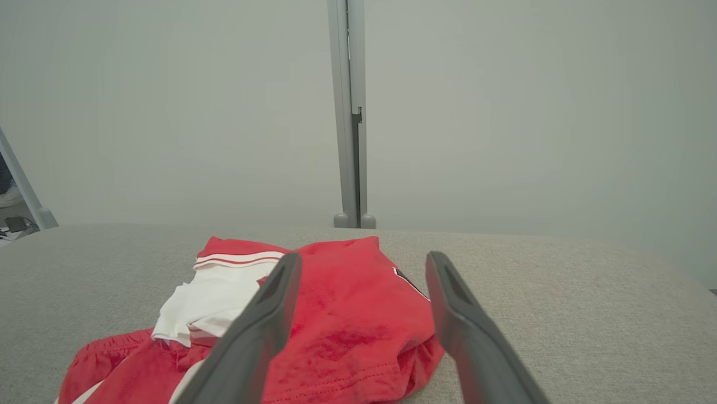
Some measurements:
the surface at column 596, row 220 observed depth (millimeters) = 729
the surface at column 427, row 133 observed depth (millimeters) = 706
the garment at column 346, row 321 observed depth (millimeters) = 181
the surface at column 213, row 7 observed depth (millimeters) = 667
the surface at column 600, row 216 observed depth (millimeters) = 724
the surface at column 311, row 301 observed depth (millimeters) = 208
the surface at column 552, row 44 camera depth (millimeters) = 608
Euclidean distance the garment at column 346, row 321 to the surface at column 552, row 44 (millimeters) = 678
